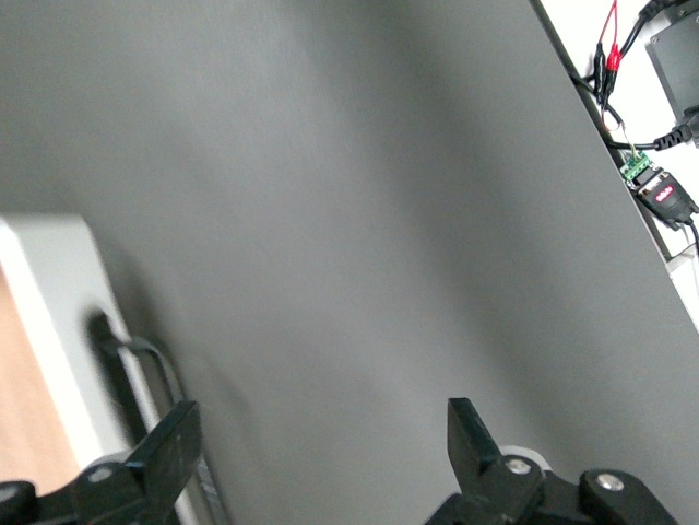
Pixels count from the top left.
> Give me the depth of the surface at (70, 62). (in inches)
The camera is 14.0 inches from the surface at (70, 62).
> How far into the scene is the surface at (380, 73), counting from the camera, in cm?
Estimated at 38.6 centimetres.
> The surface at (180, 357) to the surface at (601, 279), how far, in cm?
Roughly 42.6 centimetres.
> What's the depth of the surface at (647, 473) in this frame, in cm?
46.7 centimetres.
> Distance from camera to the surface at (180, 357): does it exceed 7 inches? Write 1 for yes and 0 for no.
1
